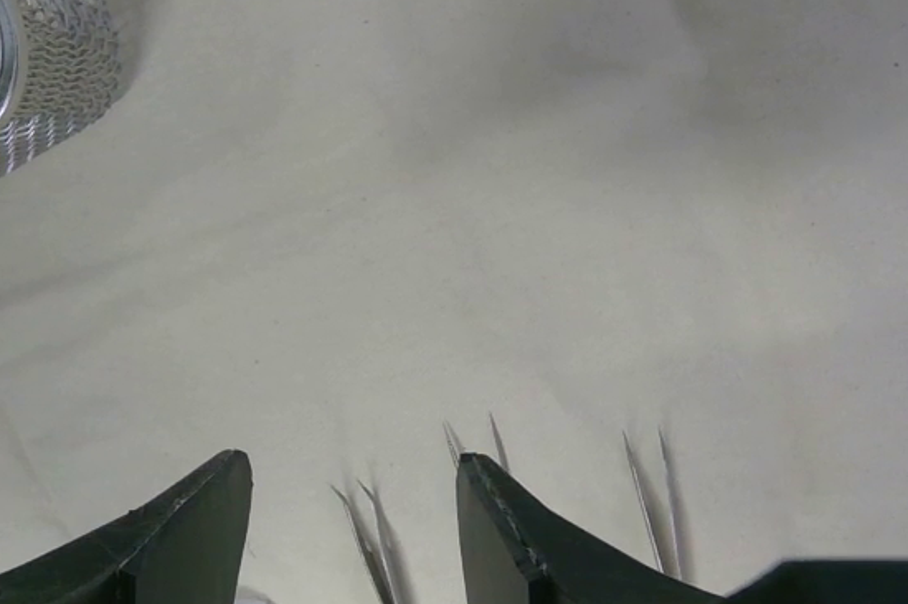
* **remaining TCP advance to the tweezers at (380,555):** 50 millimeters.
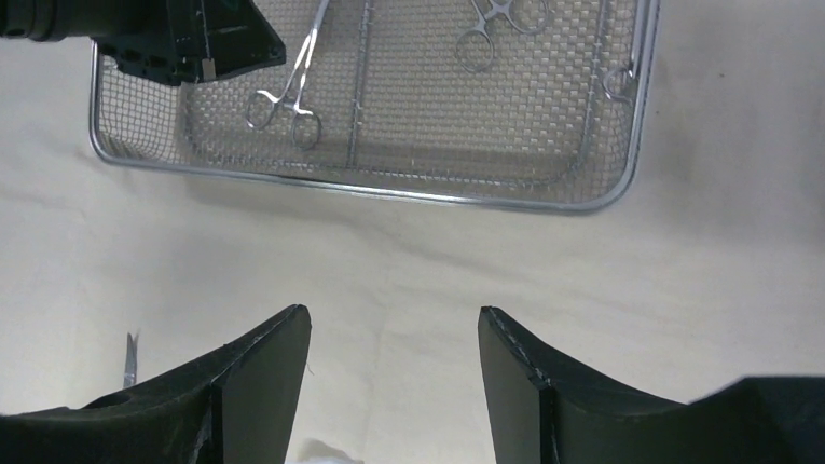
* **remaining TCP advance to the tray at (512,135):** 171 millimeters.
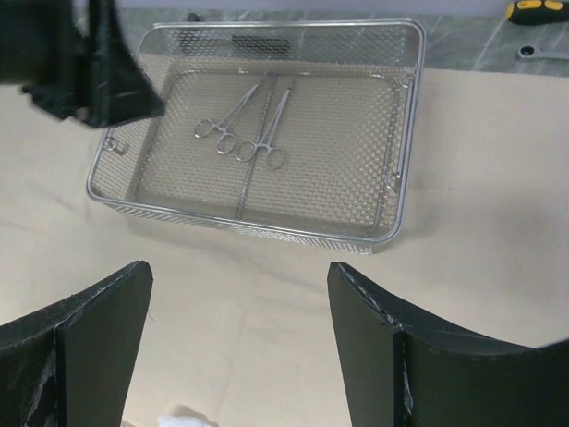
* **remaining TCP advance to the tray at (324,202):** 222 millimeters.
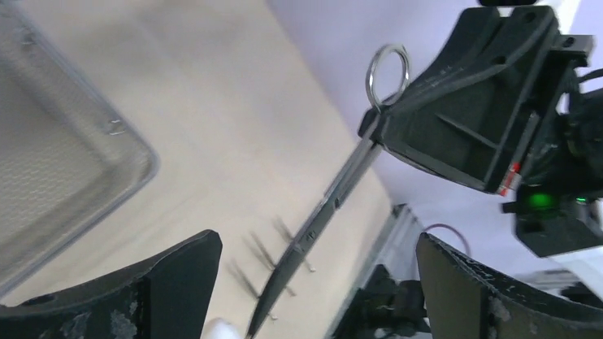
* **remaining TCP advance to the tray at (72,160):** 198 millimeters.
